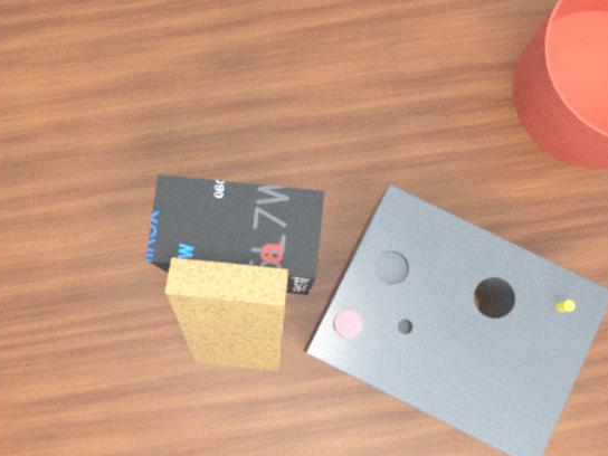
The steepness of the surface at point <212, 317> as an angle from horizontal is 73 deg.
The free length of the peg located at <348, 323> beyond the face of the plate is 0.010 m.
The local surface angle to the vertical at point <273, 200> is 90 deg.
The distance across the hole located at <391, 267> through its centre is 0.017 m.
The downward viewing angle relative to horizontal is 79 deg.
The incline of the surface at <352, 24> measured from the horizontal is 0 deg.
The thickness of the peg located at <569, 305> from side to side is 0.005 m.
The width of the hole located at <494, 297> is 0.020 m.
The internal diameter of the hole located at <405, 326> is 0.008 m.
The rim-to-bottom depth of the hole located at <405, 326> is 0.010 m.
